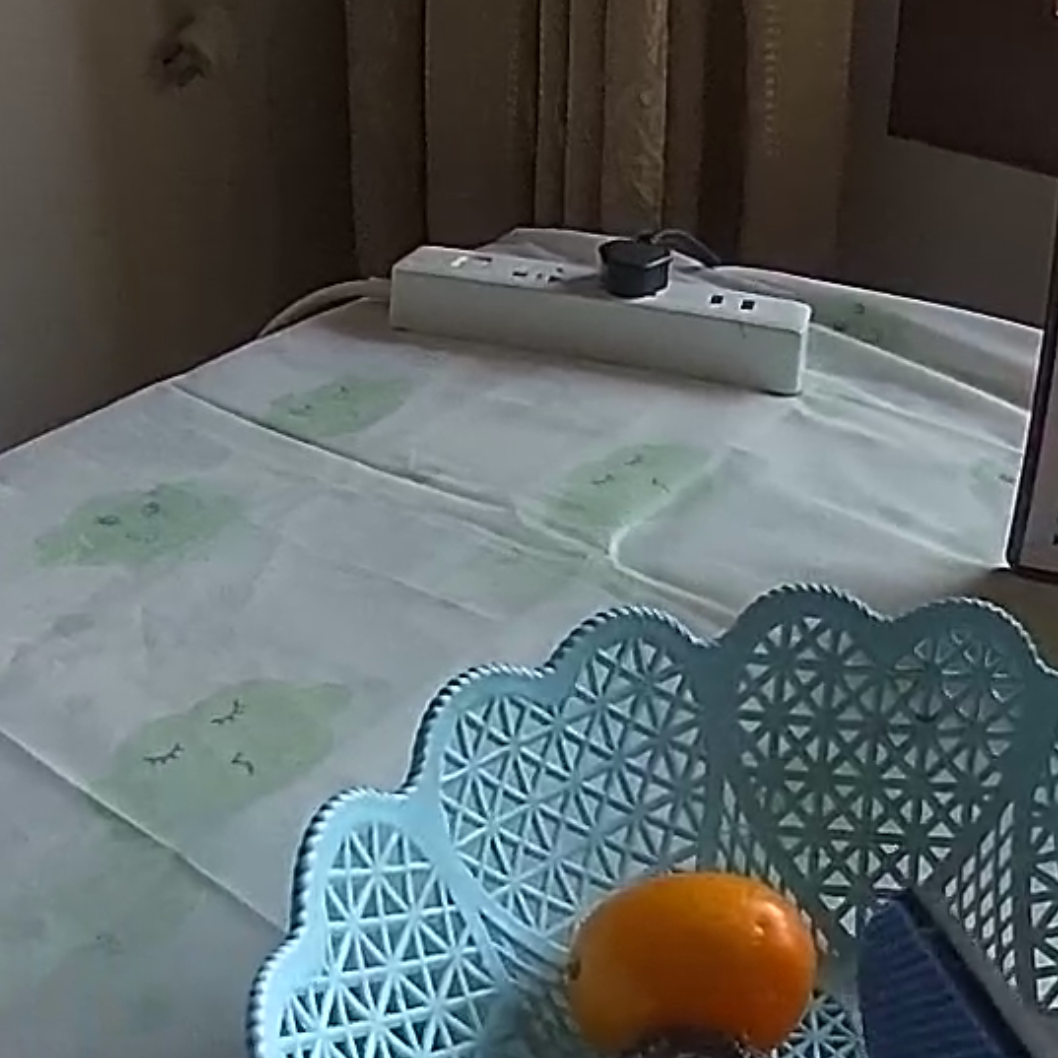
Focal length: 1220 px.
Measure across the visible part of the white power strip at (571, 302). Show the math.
Physical size ≈ 18.7 cm
Edges: (392, 272), (806, 342)
Size in pixels = √((806 - 392)² + (342 - 272)²) = 420 px
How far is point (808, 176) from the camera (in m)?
0.77
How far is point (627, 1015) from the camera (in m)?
0.20
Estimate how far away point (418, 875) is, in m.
0.21
